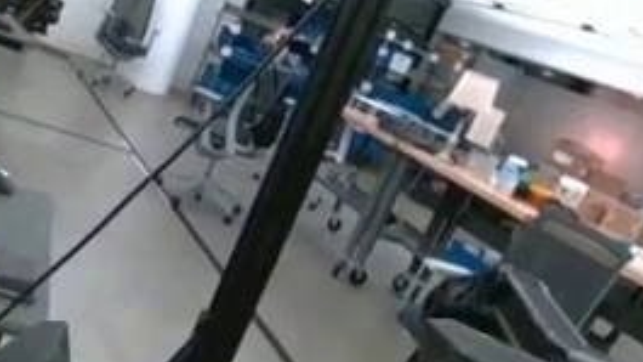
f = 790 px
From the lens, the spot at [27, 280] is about 46 inches away.
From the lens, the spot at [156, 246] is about 174 inches away.
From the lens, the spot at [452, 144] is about 204 inches away.
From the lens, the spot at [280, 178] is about 29 inches away.
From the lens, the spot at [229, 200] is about 226 inches away.
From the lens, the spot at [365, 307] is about 194 inches away.
